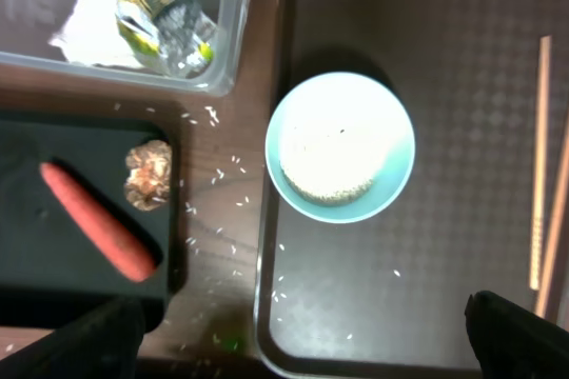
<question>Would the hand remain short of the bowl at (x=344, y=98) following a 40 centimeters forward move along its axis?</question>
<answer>no</answer>
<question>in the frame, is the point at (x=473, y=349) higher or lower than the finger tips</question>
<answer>lower</answer>
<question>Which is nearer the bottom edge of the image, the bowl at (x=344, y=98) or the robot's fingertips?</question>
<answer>the robot's fingertips</answer>
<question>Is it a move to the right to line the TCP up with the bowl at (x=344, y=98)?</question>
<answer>yes</answer>
